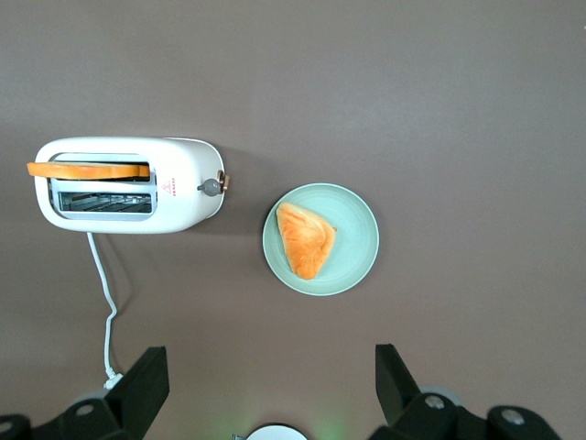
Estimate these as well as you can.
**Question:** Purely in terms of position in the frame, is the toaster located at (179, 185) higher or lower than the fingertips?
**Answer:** higher

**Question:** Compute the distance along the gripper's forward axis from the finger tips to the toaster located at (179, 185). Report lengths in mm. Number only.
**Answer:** 320

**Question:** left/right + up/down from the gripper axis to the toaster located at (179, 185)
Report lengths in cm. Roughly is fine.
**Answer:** left: 15 / up: 6

